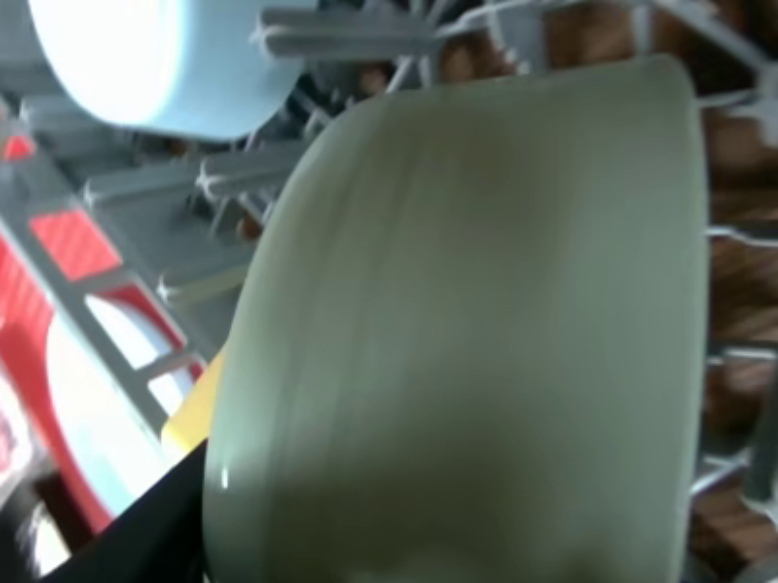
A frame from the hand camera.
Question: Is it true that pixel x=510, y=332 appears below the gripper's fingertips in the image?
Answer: no

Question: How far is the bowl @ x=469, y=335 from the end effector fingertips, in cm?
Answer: 3.8 cm

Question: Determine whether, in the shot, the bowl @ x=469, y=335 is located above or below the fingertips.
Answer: above

